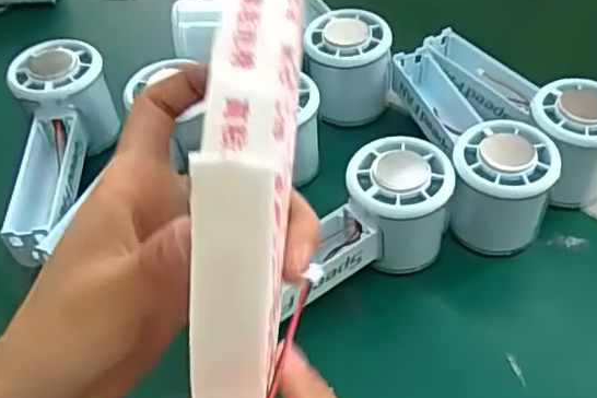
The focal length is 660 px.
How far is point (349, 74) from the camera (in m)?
0.42
